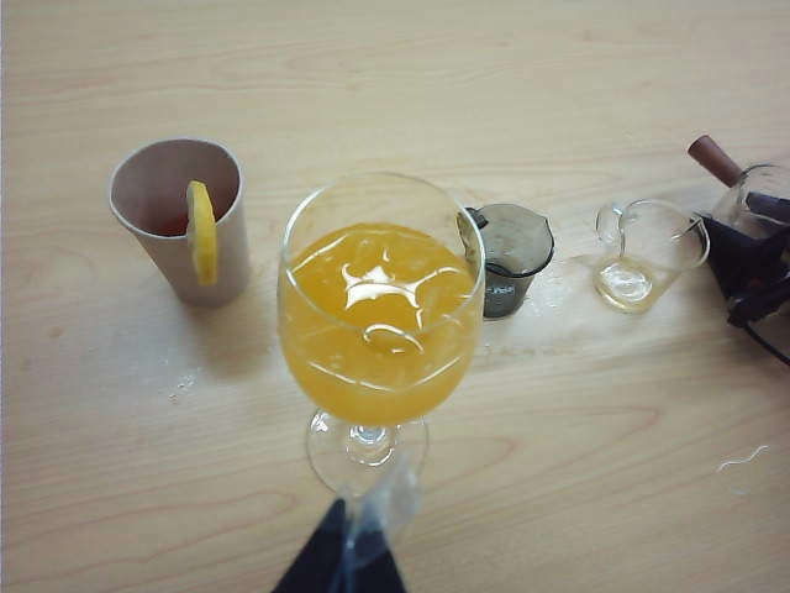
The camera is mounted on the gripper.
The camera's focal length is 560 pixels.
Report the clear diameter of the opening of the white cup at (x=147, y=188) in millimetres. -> 69 mm.
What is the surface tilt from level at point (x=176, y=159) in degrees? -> 80 degrees.
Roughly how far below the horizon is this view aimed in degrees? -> 59 degrees.
